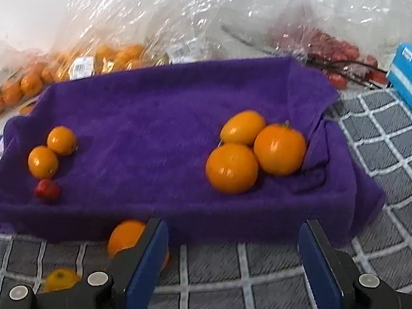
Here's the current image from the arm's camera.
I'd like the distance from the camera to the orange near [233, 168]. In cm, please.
About 21.1 cm.
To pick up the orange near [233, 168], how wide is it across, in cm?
About 4.0 cm.
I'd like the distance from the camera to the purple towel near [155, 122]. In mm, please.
About 299 mm.
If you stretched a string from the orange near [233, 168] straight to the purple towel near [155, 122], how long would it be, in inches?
About 5.2 in.
